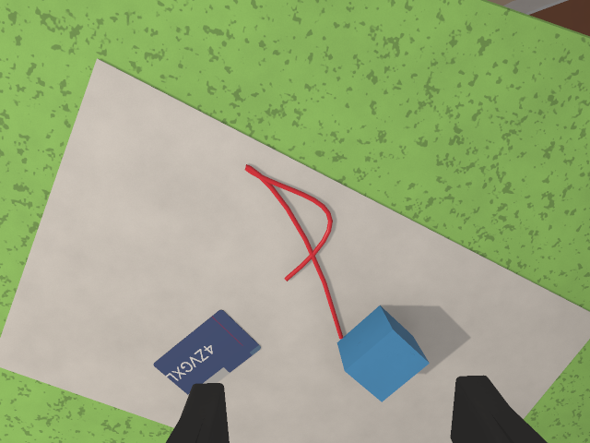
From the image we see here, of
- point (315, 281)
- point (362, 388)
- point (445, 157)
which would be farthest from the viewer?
point (362, 388)

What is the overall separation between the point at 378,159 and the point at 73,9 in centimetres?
24.3

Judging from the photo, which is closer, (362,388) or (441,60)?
(441,60)

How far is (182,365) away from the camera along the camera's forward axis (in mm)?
341

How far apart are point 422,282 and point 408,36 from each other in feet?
0.658

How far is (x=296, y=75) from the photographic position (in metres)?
0.276

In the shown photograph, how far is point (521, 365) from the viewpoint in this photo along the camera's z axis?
1.185 feet

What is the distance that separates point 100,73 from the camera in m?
0.267

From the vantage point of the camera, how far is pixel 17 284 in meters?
0.313

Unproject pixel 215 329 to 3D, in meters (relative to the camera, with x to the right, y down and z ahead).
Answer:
(-0.071, 0.096, 0.332)

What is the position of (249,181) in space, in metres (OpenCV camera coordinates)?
(-0.036, -0.032, 0.295)

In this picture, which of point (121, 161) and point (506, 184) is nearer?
point (121, 161)

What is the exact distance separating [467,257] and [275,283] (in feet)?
0.557

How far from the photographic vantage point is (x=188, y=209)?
0.300 meters

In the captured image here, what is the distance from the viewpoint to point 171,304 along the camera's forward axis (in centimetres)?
32.3

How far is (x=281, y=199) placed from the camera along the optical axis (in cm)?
29.7

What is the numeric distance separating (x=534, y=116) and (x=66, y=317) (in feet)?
1.383
